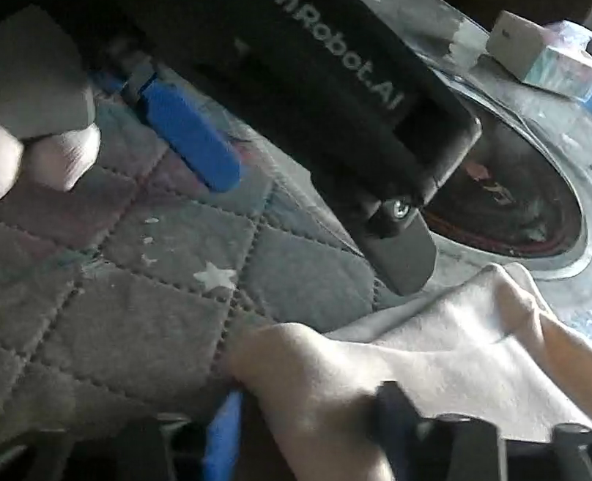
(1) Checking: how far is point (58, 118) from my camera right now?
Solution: approx. 12 cm
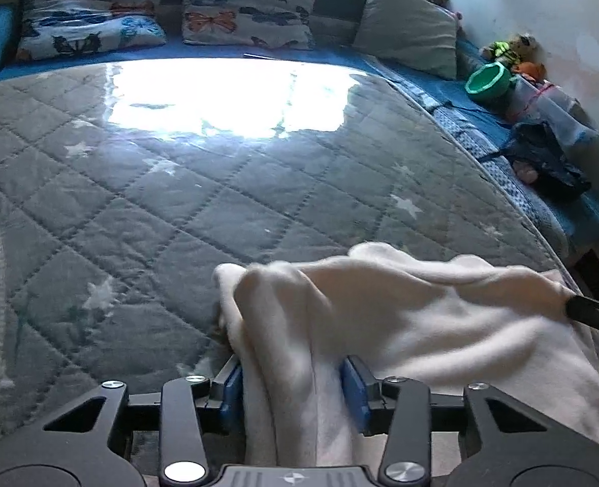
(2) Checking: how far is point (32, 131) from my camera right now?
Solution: approx. 26 cm
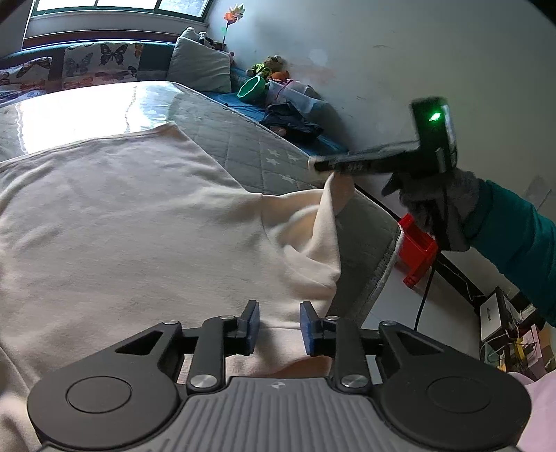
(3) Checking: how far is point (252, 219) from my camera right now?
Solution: approx. 24 cm
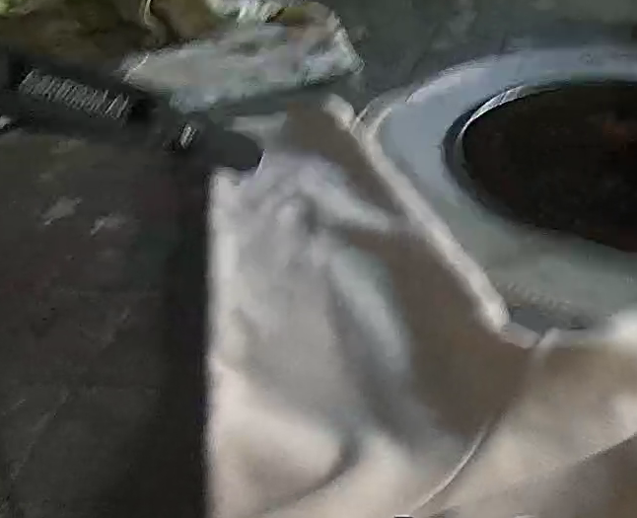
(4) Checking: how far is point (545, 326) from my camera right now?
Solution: approx. 24 cm
